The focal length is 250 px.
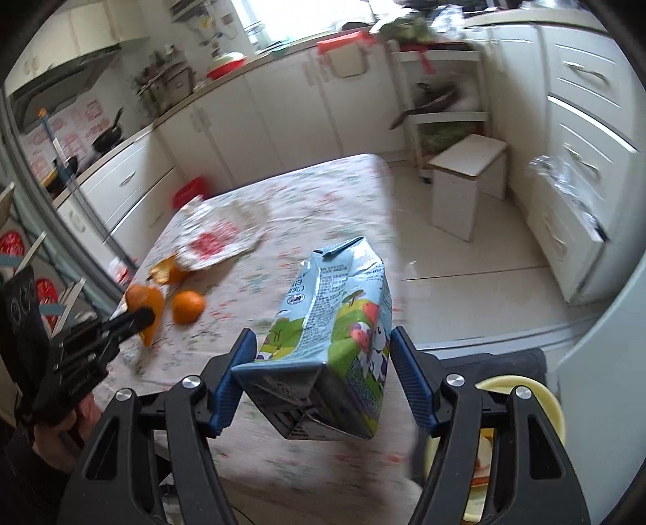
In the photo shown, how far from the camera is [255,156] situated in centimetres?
134.0

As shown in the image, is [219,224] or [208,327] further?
[219,224]

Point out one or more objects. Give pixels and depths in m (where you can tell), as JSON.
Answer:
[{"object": "yellow bin", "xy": [553, 407]}, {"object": "white stool", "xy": [468, 186], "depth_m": 0.623}]

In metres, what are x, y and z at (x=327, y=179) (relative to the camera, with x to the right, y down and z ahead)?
(0.007, -0.156, 0.405)

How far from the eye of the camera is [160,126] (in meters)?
1.162

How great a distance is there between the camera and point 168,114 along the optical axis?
3.618ft

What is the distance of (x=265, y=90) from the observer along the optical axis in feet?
3.336

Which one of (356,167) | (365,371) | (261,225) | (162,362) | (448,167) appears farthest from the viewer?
(448,167)

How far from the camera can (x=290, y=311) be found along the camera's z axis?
11.7 cm

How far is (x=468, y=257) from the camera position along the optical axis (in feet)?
2.355

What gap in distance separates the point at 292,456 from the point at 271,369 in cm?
12.0

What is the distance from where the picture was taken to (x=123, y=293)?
24.91 inches

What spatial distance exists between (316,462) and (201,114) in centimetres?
161.5

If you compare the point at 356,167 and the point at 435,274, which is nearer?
the point at 356,167

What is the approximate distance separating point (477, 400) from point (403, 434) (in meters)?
0.104

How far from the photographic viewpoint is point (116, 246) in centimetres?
67.8

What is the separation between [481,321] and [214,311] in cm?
63.9

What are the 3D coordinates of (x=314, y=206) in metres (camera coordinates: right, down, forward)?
(-0.013, -0.094, 0.359)
